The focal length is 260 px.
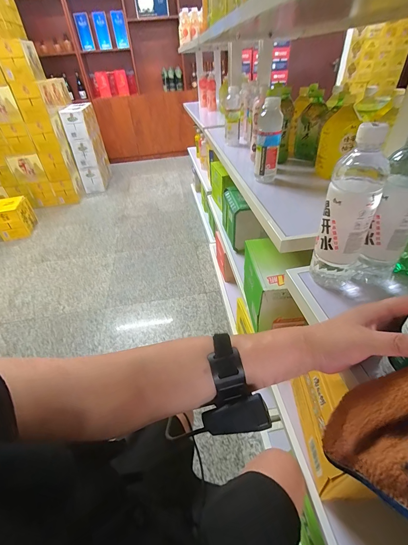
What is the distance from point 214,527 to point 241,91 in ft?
4.665

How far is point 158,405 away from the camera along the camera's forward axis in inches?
11.30

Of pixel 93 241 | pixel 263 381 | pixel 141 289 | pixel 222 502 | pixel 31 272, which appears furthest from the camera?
pixel 93 241

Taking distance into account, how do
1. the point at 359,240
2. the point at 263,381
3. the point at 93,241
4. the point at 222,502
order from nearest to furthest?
the point at 263,381 → the point at 359,240 → the point at 222,502 → the point at 93,241

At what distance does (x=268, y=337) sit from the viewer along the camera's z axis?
0.312m

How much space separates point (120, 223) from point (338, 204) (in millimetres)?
2431

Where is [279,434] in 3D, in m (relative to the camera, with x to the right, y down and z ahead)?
(0.277, 0.590, 0.965)

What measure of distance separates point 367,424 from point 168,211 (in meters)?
2.607

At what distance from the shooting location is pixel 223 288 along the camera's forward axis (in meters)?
1.662

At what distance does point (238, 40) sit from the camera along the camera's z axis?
123.4cm

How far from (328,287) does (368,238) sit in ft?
0.311

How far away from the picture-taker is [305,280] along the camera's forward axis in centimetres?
45.1

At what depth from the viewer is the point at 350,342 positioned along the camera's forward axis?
0.865ft

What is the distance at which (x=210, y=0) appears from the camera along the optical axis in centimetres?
104.8

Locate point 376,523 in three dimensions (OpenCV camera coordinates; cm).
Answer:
(38.6, 56.0, 59.1)

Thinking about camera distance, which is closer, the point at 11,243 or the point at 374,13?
the point at 374,13

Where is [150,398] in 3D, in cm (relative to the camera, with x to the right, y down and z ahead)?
(-5.7, 13.5, 28.4)

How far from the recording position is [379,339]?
247 millimetres

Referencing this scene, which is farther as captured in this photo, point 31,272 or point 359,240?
point 31,272

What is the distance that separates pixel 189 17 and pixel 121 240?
1695mm

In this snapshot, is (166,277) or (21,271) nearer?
(166,277)

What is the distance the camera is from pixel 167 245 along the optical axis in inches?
84.43

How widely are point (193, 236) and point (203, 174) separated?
499 millimetres
